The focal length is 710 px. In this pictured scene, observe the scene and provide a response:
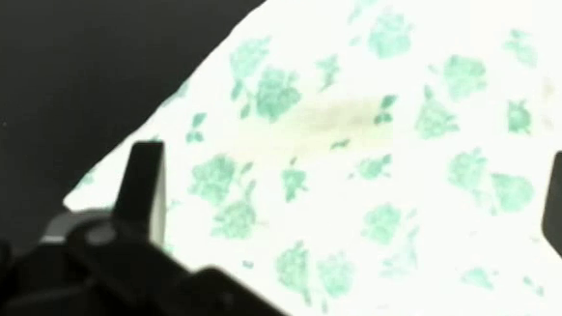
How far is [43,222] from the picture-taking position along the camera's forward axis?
25.5cm

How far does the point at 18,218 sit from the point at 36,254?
0.15 m

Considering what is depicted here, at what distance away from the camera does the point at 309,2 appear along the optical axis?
215 mm

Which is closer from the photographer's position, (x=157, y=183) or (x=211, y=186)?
(x=157, y=183)

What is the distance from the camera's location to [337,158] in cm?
22.4

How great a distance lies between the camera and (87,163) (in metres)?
0.24

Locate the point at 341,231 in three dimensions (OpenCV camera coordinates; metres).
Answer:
(0.018, 0.022, 0.226)

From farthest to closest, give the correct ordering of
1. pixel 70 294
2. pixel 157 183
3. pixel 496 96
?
1. pixel 496 96
2. pixel 157 183
3. pixel 70 294

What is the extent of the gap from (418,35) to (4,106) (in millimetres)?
143

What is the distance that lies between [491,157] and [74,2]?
5.53 inches

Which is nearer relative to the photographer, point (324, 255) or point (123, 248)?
point (123, 248)

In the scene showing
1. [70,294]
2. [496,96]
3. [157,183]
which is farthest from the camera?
[496,96]

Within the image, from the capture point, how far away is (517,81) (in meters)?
0.21

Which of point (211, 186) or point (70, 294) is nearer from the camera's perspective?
point (70, 294)

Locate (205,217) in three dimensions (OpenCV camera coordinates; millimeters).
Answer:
(-25, 19, 231)

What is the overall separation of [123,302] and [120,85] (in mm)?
146

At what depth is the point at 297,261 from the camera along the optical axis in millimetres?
229

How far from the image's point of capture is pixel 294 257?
0.750 feet

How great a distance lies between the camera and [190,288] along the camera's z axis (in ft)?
0.31

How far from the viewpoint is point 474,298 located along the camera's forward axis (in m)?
0.23

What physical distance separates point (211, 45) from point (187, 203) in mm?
52

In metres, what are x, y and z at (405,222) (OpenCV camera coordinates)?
(0.038, 0.019, 0.224)

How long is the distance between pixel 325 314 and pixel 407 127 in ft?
0.21
